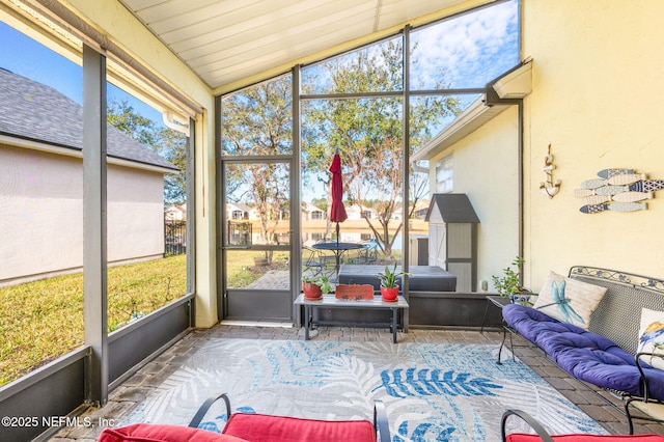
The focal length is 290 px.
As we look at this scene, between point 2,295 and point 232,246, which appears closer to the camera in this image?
point 2,295

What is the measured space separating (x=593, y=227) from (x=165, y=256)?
4.67m

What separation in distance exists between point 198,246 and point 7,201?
86.0 inches

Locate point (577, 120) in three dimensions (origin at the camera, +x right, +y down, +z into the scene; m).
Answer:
(2.53, -1.03, 2.98)

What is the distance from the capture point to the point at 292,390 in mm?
2520

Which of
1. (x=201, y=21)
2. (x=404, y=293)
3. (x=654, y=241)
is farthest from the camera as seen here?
(x=404, y=293)

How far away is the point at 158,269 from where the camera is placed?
3451 millimetres

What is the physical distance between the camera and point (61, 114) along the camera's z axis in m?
2.24

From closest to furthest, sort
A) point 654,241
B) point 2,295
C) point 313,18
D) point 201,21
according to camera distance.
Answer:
1. point 2,295
2. point 654,241
3. point 201,21
4. point 313,18

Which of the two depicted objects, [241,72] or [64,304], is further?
[241,72]

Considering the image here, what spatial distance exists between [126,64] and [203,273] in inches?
100.0

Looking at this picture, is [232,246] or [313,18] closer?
[313,18]

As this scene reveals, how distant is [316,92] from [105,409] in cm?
411

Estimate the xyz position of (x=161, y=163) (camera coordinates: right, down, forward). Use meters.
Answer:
(-2.02, -0.68, 3.43)

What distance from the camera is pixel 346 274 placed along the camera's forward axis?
4.16 meters

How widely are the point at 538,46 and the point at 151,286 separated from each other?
215 inches

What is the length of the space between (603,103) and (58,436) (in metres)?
5.17

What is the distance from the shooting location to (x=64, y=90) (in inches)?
89.7

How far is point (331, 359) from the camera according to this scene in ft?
10.1

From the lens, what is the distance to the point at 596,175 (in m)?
2.77

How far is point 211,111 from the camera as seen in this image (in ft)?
13.3

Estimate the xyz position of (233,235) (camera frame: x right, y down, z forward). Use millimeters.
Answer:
(-1429, 204, 4223)

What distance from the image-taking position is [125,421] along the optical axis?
7.04 feet
